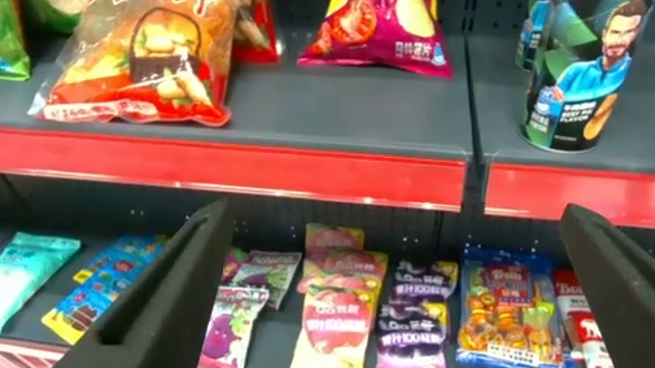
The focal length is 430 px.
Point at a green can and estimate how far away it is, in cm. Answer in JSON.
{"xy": [594, 26], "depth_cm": 27.0}
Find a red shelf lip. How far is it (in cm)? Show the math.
Pixel: (306, 174)
Edges: (206, 190), (209, 143)
Size in the image = sqrt((209 - 206)^2 + (190 - 143)^2) = 47 px
Actual size: about 3.9 cm
Depth = focal length * actual size / size in the image = 430 * 3.9 / 47 = 35.7 cm
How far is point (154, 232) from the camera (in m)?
0.84
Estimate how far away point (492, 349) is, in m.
0.63
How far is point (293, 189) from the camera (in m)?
0.35
